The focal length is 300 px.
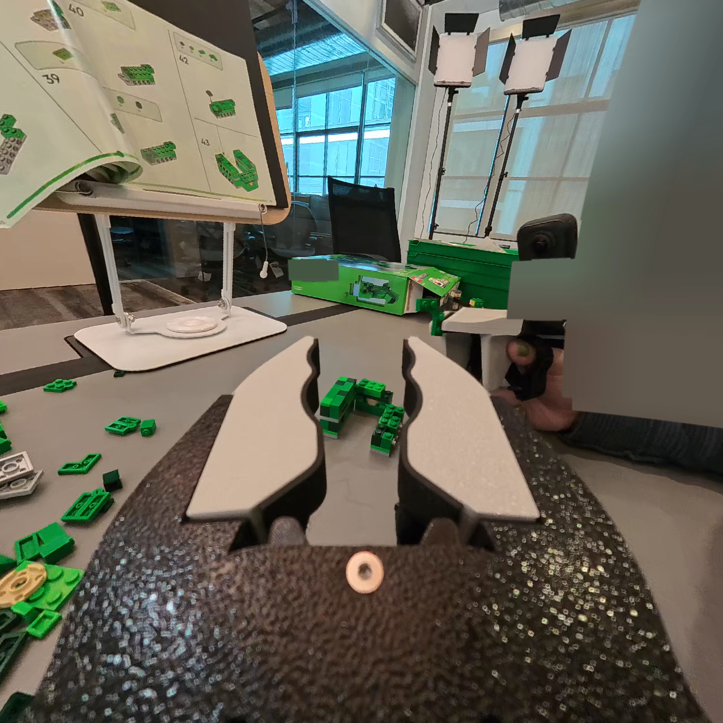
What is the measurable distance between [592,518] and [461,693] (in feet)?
0.14

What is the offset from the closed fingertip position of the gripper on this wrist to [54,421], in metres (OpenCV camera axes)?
(-0.241, 0.056, 0.093)

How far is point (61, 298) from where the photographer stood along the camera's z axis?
101.02 inches

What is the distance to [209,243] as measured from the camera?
2989mm

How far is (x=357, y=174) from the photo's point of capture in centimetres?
493.5

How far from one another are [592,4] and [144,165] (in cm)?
480.3

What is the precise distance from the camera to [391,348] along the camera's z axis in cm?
44.5

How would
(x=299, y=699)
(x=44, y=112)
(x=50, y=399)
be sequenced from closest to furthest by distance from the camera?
1. (x=299, y=699)
2. (x=44, y=112)
3. (x=50, y=399)

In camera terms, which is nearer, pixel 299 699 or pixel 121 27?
pixel 299 699

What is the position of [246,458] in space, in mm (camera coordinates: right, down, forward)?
(-28, 23, 73)

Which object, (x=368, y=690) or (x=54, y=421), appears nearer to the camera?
(x=368, y=690)

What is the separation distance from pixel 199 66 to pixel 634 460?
2.002 feet

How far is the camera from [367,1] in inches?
112.78

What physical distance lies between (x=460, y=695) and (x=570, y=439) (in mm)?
288

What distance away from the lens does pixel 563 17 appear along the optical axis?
3.04m

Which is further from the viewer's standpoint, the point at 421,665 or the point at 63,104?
the point at 63,104

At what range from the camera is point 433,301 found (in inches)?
7.63

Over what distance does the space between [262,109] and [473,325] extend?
449 mm

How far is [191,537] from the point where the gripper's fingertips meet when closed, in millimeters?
102

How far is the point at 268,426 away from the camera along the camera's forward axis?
0.08 meters

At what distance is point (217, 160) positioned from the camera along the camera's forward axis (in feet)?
1.22

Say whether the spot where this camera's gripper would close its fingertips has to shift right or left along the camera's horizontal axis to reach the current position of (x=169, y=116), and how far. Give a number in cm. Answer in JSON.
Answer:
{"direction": "left", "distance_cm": 20.9}

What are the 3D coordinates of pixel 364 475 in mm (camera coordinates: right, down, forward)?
(2, 82, 218)

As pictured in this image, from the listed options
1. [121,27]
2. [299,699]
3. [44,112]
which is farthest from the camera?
[121,27]

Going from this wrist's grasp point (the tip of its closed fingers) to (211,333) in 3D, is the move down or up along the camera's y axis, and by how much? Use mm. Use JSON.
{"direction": "up", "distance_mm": 29}

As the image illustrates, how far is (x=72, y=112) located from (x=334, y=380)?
11.82 inches

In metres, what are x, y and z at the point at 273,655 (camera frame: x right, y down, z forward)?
(-0.012, 0.040, 0.041)
